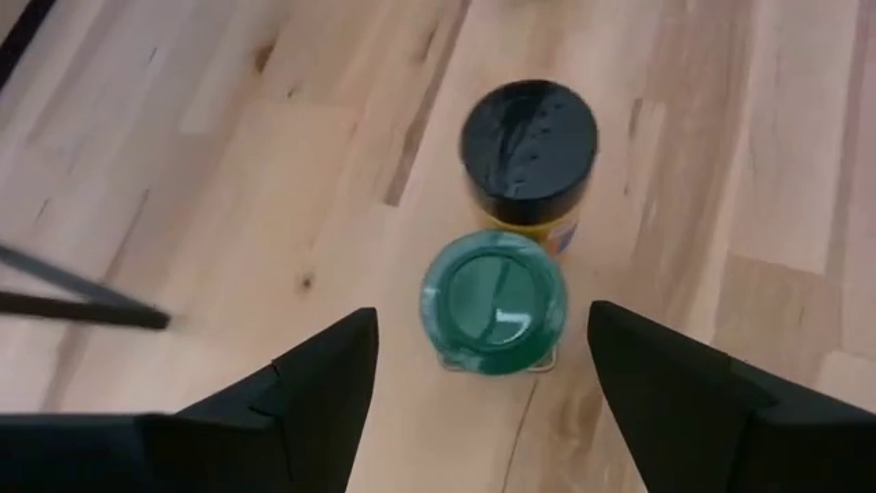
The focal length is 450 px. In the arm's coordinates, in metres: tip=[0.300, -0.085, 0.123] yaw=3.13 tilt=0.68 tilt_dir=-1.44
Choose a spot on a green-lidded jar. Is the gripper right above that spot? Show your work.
Green-lidded jar: at (492, 297)
Going straight down, the gripper lands at: (485, 340)
Gap right in the image ≈ 0.002 m
Gap up in the image ≈ 0.013 m
Image right, in the arm's axes = (cos(yaw), sin(yaw)) = (cos(3.13), sin(3.13)) = (-1.000, 0.012)
Image up, in the arm's axes = (-sin(yaw), cos(yaw)) = (-0.012, -1.000)
Move = gap right · image right + gap up · image up = 0.002 · (-1.000, 0.012) + 0.013 · (-0.012, -1.000) = (-0.002, -0.013) m
New position = tip + move = (0.300, -0.085) + (-0.002, -0.013) = (0.298, -0.098) m
Length of the move = √((-0.002)² + (-0.013)²) = 0.013 m
Lined up (within 0.02 m)? 0.013 < 0.02, so yes
